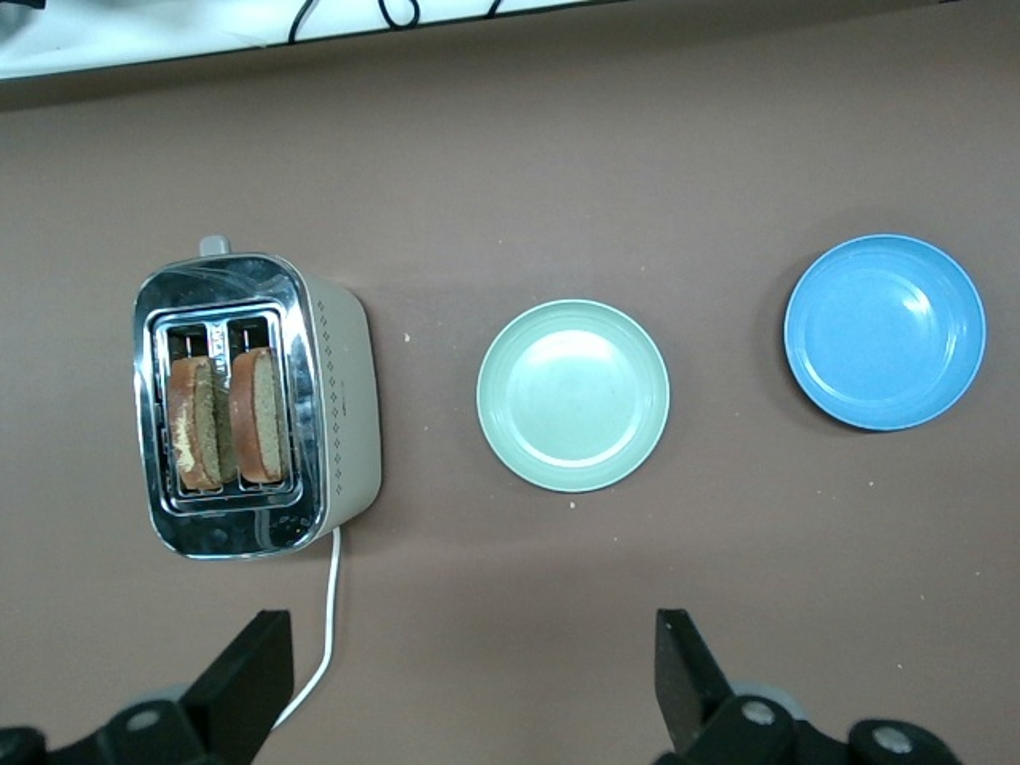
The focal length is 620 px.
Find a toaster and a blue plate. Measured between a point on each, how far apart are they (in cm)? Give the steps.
Toaster: at (220, 303), depth ≈ 49.5 cm
Blue plate: at (883, 314), depth ≈ 63.0 cm
Gap in the image plane ≈ 61.6 cm
Depth gap = 63.0 − 49.5 = 13.5 cm
Distance = √(gap in the image plane² + depth gap²) = √(61.6² + 13.5²) = 63.1 cm
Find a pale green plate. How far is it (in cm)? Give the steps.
Pixel: (571, 378)
Edge pixels: (477, 396), (668, 396)
Size in the image = 668 − 477 = 191 px
True size ≈ 19.7 cm
Distance from the camera = focal length × true size / size in the image = 620 × 19.7 / 191 = 63.9 cm
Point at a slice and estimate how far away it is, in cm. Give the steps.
Pixel: (252, 375)
Edge pixels: (250, 350), (261, 482)
Size in the image = √((261 − 250)² + (482 − 350)²) = 132 px
True size ≈ 10.1 cm
Distance from the camera = focal length × true size / size in the image = 620 × 10.1 / 132 = 47.4 cm
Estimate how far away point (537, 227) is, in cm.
66.4
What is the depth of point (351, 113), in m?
0.68
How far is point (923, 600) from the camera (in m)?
0.64
